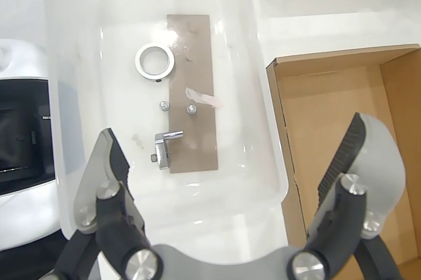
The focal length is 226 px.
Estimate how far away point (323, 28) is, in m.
0.349
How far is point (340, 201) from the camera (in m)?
0.075
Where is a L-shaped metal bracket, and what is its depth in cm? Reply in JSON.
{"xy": [161, 147], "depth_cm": 28.6}
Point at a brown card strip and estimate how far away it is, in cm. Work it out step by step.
Pixel: (191, 65)
Opposite edges: (184, 15), (193, 171)
Size in pixels = √((193 − 184)² + (171 − 15)²) = 156 px
Physical size ≈ 21.7 cm
Distance = focal length × physical size ÷ size in pixels = 226 × 21.7 ÷ 156 = 31.4 cm
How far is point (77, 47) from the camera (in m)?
0.255
